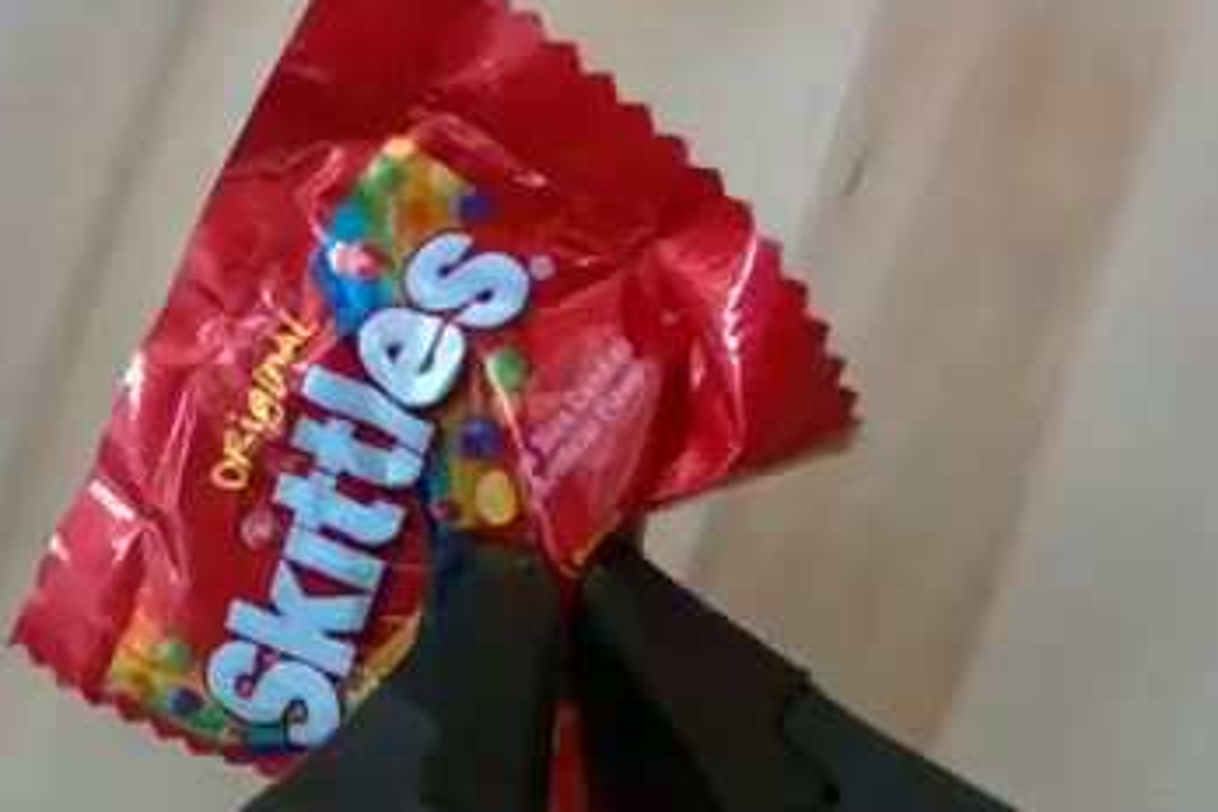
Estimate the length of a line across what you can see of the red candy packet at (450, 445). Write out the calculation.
Physical size ≈ 7.5 cm
Edge pixels: (268, 770), (640, 108)
Apparent size = √((640 − 268)² + (770 − 108)²) = 759 px
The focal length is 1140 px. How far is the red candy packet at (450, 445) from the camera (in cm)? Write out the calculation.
Depth = focal length × physical size ÷ apparent size = 1140 × 7.5 ÷ 759 = 11.3 cm
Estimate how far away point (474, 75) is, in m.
0.106
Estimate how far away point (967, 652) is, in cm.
16.3
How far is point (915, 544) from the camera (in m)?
0.164
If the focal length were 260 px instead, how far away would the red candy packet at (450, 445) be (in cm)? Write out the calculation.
Depth = focal length × physical size ÷ apparent size = 260 × 7.5 ÷ 759 = 2.6 cm
